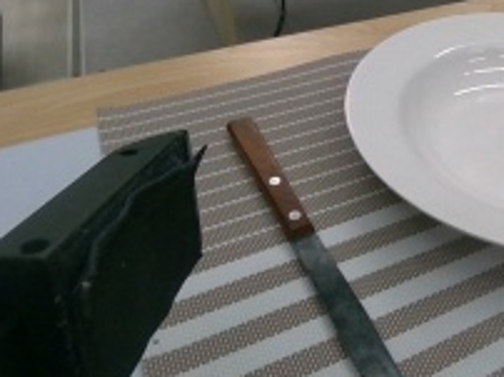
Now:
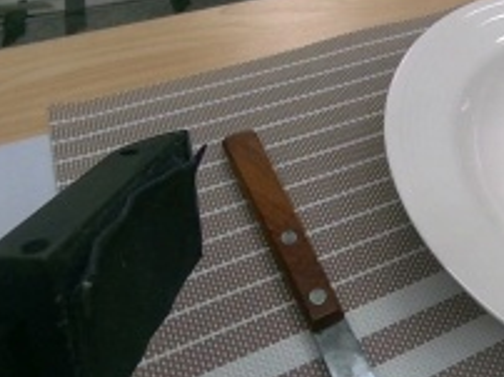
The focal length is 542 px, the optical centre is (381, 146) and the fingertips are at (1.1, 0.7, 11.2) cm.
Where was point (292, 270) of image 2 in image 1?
[277, 200]
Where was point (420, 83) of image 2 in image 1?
[372, 82]
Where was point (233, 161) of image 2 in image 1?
[235, 137]
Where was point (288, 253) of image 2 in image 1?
[274, 190]
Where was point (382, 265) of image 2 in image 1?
[347, 202]
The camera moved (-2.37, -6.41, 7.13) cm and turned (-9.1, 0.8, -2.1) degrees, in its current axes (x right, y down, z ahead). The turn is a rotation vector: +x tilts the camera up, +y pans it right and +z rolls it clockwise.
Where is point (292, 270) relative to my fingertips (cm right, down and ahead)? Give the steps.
Match in image 1: (277, 200)
Lens distortion: small
Corrected for the turn = (277, 200) rotated by (9.1, -0.8, 2.1) degrees = (269, 110)
Shift in y = 110 - 270 = -160 px
Pixels from centre = 110 - 146 = -36 px
Depth = (focal length * move down - pixels from centre * move ahead) / shift = (542 * (-6.41) - (-36) * 7.13) / (-160) = (-3474.22 - (-256.68)) / (-160) = -3217.54 / (-160) = 20.1 cm
Right of the camera = (x - centre x) * depth / focal length = (292 - 381) * 20.1 / 542 = -3.3 cm
Down from the camera = (y - centre y) * depth / focal length = (270 - 146) * 20.1 / 542 = 4.6 cm
From the fingertips = (right, down, depth) - fingertips = (-3.3, 4.6, 20.1) - (1.1, 0.7, 11.2) = (-4.4, 3.9, 8.9) cm
Is that point where the fingertips would close? no
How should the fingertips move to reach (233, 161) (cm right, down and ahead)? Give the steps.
Match in image 1: (235, 137)
Lens distortion: small
Corrected for the turn = (235, 137) rotated by (9.1, -0.8, 2.1) degrees = (226, 44)
Shift in y = 44 - 161 = -117 px
Pixels from centre = 44 - 146 = -102 px
Depth = (focal length * move down - pixels from centre * move ahead) / shift = (542 * (-6.41) - (-102) * 7.13) / (-117) = (-3474.22 - (-727.26)) / (-117) = -2746.96 / (-117) = 23.5 cm
Right of the camera = (x - centre x) * depth / focal length = (233 - 381) * 23.5 / 542 = -6.4 cm
Down from the camera = (y - centre y) * depth / focal length = (161 - 146) * 23.5 / 542 = 0.7 cm
From the fingertips = (right, down, depth) - fingertips = (-6.4, 0.7, 23.5) - (1.1, 0.7, 11.2) = (-7.5, 0.0, 12.3) cm
Is that point where the fingertips would close? no
